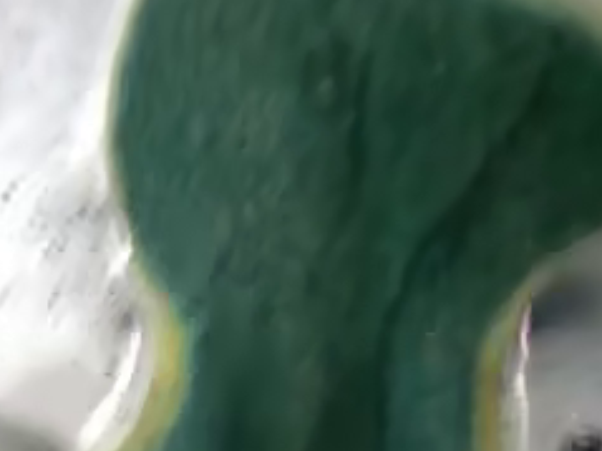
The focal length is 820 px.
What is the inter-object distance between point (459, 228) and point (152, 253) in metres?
0.04

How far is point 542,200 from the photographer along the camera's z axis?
0.12 m

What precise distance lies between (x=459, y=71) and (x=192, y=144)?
0.04 meters

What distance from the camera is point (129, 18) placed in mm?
115

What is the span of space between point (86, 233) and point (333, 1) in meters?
0.05

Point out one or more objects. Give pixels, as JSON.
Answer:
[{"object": "sponge", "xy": [341, 278]}]

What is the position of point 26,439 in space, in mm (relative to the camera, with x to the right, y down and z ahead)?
(-50, 39, 144)

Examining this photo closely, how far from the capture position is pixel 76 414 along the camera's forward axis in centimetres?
14.2

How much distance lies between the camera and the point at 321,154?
11.2cm

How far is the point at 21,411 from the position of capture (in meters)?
0.14

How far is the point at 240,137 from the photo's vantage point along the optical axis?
0.11 meters

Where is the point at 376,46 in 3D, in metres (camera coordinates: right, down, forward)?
(0.010, -0.023, 0.109)

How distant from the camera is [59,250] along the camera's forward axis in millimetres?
131

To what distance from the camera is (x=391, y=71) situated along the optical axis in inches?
4.30

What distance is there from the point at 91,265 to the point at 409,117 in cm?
5.6
